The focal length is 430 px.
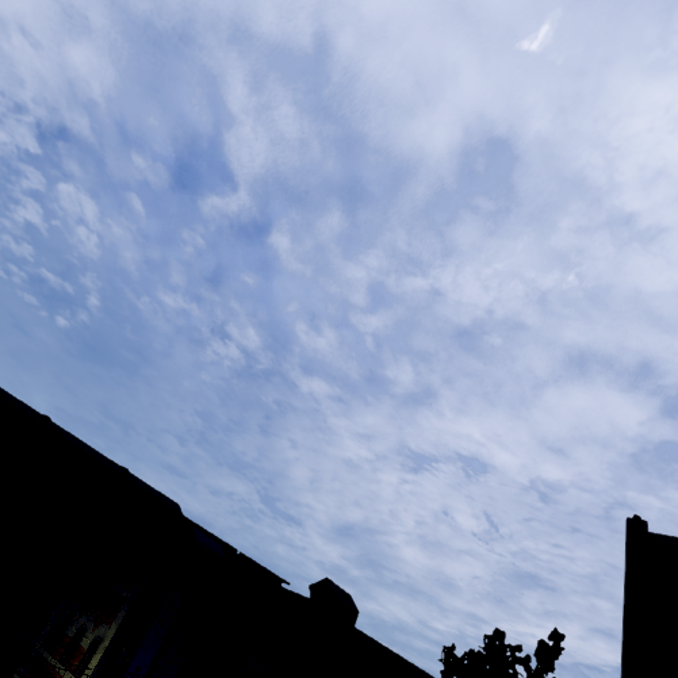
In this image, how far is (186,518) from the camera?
541 inches

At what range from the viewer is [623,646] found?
7.39 metres

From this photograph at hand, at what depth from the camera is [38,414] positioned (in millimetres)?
19214

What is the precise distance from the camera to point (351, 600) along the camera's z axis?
390 inches

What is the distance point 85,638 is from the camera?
479 inches

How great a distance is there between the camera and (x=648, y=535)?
27.8 feet

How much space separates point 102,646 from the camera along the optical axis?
1161 centimetres

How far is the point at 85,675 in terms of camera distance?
1114 centimetres

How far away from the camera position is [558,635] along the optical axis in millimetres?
4370
